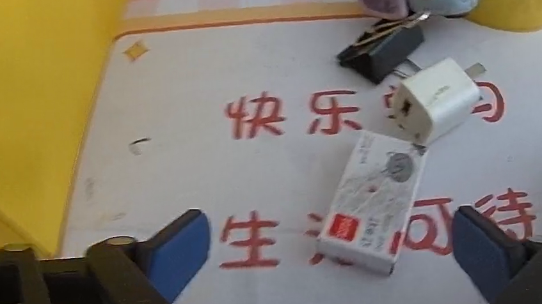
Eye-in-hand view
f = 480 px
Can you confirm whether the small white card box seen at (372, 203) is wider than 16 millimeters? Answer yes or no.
yes
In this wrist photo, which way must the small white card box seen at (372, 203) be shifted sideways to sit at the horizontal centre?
left
